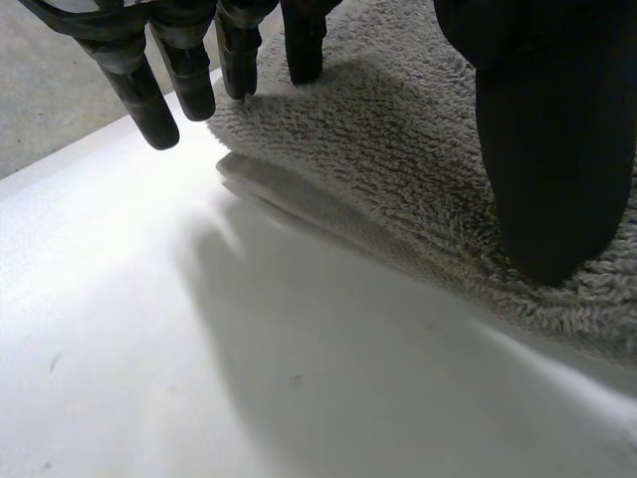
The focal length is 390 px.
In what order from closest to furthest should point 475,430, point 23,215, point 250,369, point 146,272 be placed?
point 475,430 → point 250,369 → point 146,272 → point 23,215

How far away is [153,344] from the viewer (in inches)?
11.58

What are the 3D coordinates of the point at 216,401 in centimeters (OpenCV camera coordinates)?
(-6.7, 10.4, 25.4)

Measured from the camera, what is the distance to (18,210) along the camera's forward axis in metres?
0.454

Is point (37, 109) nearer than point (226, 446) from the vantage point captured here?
No

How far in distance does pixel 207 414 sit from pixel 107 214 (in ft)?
0.880

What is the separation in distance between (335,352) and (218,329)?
0.092 meters

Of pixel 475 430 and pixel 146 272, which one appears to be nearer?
pixel 475 430

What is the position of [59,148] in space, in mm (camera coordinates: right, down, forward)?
(-376, -135, 559)

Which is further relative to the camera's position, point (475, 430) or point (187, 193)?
point (187, 193)

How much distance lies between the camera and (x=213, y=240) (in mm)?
361

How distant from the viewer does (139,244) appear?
0.375 m

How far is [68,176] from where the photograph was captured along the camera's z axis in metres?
0.491

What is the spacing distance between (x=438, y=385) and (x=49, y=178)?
0.521 m

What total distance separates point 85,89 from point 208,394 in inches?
19.87

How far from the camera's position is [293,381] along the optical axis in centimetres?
25.5

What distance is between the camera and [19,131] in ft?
1.745

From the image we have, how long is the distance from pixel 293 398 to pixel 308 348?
1.41 inches

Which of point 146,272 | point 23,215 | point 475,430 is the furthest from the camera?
point 23,215

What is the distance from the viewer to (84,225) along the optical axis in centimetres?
41.1

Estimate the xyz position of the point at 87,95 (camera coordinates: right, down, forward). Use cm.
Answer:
(-33.3, -21.1, 55.4)

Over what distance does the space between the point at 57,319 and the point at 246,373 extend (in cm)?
18.5

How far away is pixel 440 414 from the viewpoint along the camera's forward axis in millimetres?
227
